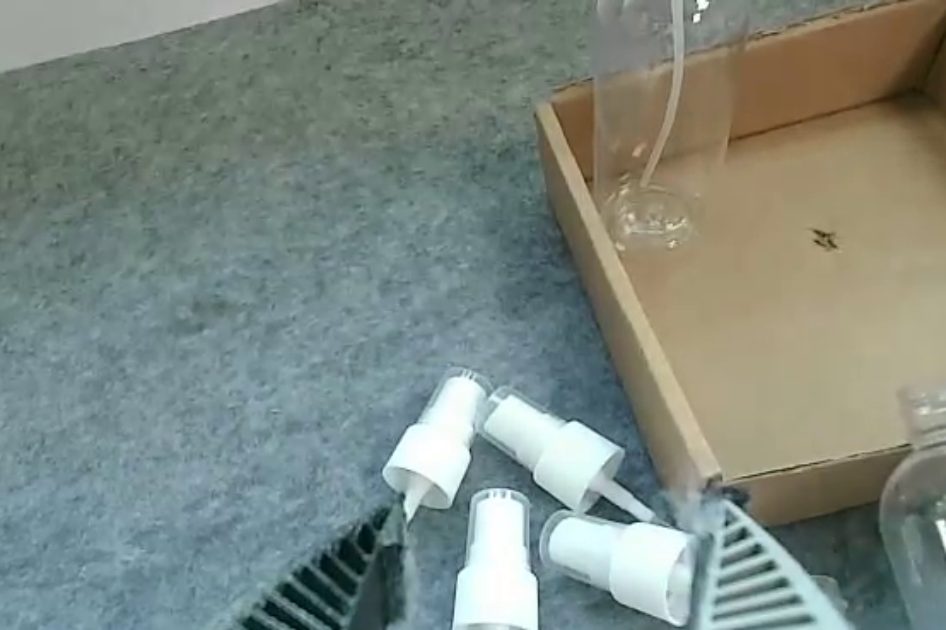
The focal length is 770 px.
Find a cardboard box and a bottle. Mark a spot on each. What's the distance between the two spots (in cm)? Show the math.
Cardboard box: pixel (765, 345), depth ≈ 24.4 cm
Bottle: pixel (663, 106), depth ≈ 22.2 cm
Difference in the image plane ≈ 7.8 cm
Depth difference = 24.4 - 22.2 = 2.2 cm
Distance = √(difference in the image plane² + depth difference²) = √(7.8² + 2.2²) = 8.1 cm
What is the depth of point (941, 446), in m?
0.168
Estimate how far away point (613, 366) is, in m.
0.251
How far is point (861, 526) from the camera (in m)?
0.212
